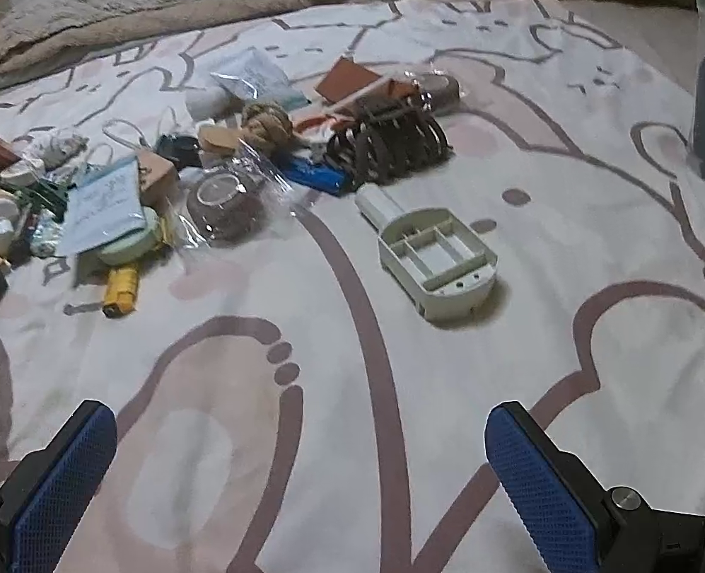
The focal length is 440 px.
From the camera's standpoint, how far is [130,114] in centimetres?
44.1

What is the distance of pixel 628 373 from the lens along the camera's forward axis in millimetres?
178

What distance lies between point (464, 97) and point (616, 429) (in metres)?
0.331

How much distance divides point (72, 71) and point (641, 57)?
0.960 metres

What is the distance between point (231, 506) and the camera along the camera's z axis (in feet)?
0.510

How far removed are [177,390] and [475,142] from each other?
11.21 inches

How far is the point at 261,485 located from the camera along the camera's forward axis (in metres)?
0.162

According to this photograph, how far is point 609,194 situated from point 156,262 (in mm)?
319

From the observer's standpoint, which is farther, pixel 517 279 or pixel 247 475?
pixel 517 279

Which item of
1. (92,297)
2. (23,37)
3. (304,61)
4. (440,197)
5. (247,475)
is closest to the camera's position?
(247,475)

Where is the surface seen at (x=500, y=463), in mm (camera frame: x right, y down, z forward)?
(41, 47, 106)

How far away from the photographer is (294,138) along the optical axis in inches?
13.56

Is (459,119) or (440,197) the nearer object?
(440,197)

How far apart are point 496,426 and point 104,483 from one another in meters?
0.166

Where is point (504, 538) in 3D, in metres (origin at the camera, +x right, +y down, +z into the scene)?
(0.060, 0.094, 0.138)

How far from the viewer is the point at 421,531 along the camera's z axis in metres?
0.145

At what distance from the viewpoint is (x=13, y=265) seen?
0.917 feet

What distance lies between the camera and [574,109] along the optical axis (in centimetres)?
36.3

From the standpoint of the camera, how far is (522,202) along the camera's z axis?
0.273 m

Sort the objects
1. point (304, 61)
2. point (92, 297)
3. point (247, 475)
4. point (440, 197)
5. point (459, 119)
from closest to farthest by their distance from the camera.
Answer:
point (247, 475) → point (92, 297) → point (440, 197) → point (459, 119) → point (304, 61)

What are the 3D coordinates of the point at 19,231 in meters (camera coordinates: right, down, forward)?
(-0.277, -0.046, 0.287)

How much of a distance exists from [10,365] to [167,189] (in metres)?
0.174

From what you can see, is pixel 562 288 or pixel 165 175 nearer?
pixel 562 288
